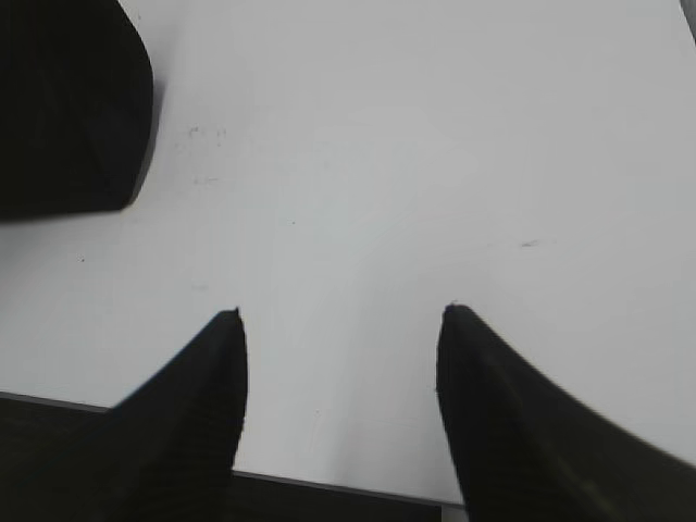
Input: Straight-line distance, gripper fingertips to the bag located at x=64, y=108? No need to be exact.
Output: ~12 inches
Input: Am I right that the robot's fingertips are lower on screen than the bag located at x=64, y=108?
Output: yes
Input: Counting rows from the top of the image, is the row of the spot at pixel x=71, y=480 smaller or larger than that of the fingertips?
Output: larger
